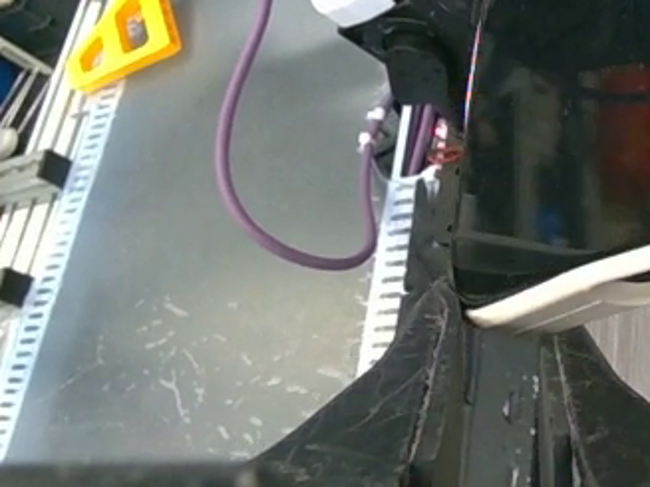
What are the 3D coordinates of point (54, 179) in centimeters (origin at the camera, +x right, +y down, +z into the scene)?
(-23.8, -5.9, 85.4)

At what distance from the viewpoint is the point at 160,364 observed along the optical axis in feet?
2.197

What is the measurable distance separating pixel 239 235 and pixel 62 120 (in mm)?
318

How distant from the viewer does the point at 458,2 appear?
17.58 inches

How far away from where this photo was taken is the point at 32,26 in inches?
104.26

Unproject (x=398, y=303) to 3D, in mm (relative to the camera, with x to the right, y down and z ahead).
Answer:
(48, 38, 550)

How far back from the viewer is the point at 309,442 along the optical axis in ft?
0.290

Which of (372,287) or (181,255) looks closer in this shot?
(372,287)

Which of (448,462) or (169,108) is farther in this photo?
(169,108)

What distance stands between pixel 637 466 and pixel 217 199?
0.645 m

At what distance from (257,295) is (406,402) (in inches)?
21.32

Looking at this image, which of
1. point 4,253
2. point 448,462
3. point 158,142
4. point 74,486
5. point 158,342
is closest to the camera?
point 74,486

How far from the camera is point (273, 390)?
588mm

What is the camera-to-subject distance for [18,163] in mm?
867

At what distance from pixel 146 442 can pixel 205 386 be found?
0.196 ft

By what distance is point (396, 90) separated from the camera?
493 mm

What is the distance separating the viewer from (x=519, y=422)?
18.18 inches

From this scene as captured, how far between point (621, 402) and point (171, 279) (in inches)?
24.74

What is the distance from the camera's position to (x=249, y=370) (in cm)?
61.1

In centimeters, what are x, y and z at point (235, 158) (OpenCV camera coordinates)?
(-6.7, -6.8, 71.5)

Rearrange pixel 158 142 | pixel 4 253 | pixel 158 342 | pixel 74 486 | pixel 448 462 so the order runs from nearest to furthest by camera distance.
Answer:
pixel 74 486, pixel 448 462, pixel 158 342, pixel 158 142, pixel 4 253

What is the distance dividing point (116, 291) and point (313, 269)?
8.02 inches

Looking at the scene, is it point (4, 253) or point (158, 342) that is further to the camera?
point (4, 253)
